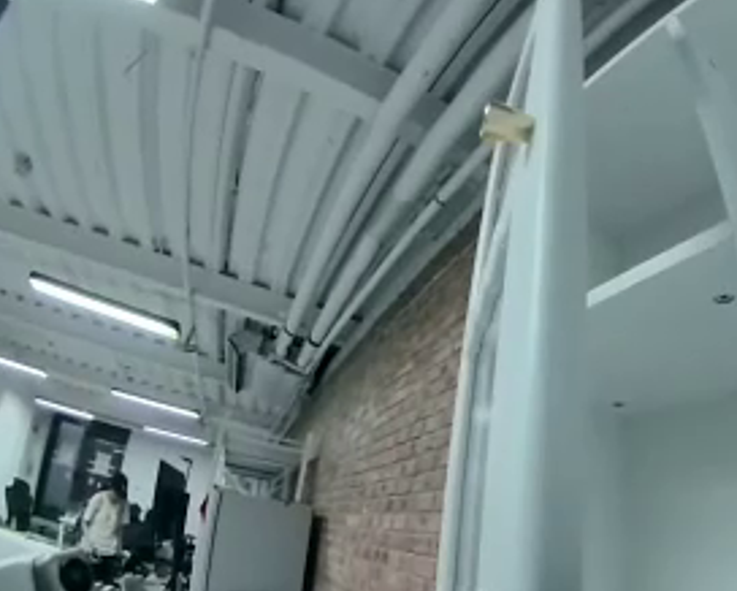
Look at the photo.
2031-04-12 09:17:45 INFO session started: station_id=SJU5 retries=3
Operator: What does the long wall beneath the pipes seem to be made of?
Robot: Bricks
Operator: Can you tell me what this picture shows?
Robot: It is a tilted view of an indoor workspace with pipes running along the ceiling, a long wall, strip lights, an open white cabinet close by and a person in the background.
Operator: In this picture, how far from the camera is the point located at column 540, row 269? Roughly is fine.
Robot: 0.1 m
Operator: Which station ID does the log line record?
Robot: SJU5
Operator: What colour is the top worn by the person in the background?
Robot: The person's top is white or cream.
